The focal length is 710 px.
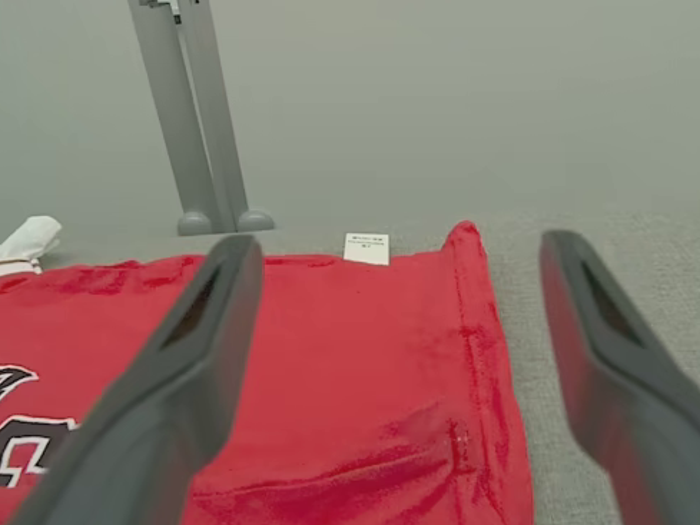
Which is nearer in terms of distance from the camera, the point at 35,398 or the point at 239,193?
the point at 35,398

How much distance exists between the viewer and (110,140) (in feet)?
2.517

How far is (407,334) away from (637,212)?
0.668ft

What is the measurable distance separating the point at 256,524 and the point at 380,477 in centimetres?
4.7

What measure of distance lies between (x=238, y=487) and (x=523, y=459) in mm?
106

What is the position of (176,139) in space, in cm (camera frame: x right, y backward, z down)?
(-18.6, -76.4, -13.4)

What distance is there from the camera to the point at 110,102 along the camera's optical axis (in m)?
0.744

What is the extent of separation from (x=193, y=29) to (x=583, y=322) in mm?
676

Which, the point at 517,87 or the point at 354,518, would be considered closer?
the point at 354,518

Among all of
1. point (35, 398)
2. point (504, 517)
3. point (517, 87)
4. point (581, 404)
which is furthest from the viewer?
point (517, 87)

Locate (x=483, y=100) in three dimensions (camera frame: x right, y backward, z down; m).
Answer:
(0.140, -0.717, -0.167)

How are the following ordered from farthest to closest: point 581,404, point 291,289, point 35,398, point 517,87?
point 517,87 > point 291,289 > point 35,398 > point 581,404

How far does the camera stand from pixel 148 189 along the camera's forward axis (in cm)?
79.6

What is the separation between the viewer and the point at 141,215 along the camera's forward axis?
81.4 centimetres

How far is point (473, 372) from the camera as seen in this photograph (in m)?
0.313

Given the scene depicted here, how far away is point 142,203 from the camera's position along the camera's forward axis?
0.806 metres

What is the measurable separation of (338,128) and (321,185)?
0.070 metres

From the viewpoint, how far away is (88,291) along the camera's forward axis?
417 mm

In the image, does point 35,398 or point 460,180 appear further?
point 460,180

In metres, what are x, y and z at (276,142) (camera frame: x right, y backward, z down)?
(-0.077, -0.753, -0.129)

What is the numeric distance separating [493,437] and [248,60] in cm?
52.9

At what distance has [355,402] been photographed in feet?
1.025

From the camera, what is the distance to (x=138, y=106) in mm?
747
